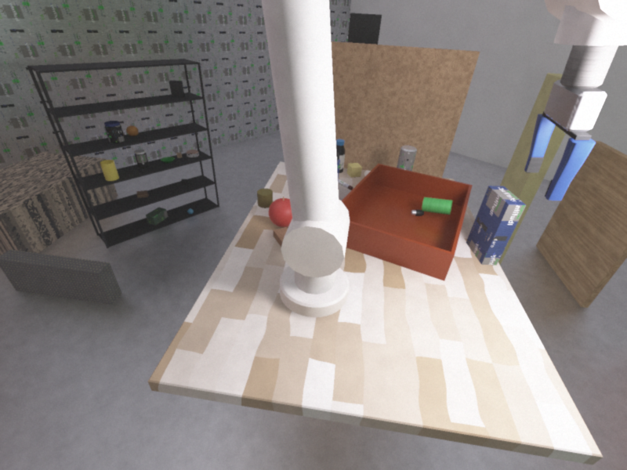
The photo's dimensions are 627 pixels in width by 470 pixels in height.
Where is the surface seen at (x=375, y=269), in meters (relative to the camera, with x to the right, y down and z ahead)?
(0.143, 0.079, 0.737)

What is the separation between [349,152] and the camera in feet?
4.476

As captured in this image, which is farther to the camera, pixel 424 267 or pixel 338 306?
pixel 424 267

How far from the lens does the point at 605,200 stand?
1.775m

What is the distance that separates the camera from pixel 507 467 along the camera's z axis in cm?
116.9

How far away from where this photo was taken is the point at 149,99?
6.615 ft

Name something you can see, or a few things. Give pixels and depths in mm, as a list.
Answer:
- cube (354, 170): 1136 mm
- cylinder (264, 197): 921 mm
- box (494, 224): 720 mm

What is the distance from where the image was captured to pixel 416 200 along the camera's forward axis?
1020mm

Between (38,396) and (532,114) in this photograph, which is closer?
(38,396)

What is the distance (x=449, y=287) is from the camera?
0.697 metres

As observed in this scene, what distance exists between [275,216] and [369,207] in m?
0.311

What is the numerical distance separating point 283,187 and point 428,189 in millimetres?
473

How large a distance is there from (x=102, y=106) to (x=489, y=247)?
6.882 ft

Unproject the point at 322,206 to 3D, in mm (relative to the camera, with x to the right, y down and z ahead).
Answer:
(14, -46, 507)

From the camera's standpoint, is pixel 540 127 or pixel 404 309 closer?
pixel 540 127

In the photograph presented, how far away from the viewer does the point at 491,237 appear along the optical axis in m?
0.731

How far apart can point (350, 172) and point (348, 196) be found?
30.3 centimetres

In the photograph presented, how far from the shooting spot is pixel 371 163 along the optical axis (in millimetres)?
1379
